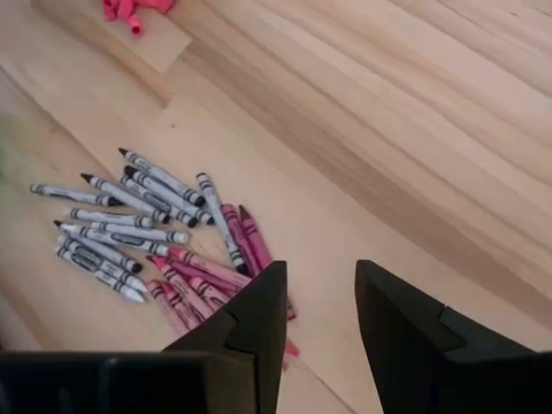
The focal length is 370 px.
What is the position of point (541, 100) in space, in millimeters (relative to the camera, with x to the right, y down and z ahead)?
(190, -76, 258)

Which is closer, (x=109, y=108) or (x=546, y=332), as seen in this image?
(x=546, y=332)

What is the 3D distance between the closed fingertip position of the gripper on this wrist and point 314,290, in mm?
163

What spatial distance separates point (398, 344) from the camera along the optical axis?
0.243 ft

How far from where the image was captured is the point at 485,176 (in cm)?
25.6

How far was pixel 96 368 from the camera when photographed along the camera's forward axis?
0.035m

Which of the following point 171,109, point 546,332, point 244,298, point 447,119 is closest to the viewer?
point 244,298

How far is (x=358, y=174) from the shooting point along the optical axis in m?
0.276

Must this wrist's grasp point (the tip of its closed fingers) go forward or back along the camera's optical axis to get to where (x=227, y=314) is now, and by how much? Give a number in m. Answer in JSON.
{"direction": "back", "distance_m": 0.038}

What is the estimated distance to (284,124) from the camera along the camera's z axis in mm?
297

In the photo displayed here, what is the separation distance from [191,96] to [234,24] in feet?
0.241

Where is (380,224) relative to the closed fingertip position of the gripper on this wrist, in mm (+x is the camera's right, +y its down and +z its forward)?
(60, -7, 157)

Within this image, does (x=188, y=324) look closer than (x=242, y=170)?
Yes

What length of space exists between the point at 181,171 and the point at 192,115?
0.049 m

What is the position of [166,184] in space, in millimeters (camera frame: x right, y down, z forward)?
(-88, -18, 303)

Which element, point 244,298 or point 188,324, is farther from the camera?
point 188,324

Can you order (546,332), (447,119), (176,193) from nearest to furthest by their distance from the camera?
(546,332), (447,119), (176,193)

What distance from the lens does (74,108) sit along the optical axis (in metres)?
0.345

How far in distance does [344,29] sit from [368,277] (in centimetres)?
26.9

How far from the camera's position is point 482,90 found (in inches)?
10.57

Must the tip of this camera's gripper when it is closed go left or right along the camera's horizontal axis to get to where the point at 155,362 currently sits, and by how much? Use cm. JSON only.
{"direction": "left", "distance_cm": 2.6}

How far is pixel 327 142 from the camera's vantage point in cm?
28.6

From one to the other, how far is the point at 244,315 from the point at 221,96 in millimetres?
272

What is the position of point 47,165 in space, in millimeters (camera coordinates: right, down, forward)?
(-204, -37, 338)

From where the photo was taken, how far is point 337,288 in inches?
10.35

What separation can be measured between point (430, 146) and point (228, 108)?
0.163m

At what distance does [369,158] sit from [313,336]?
0.445ft
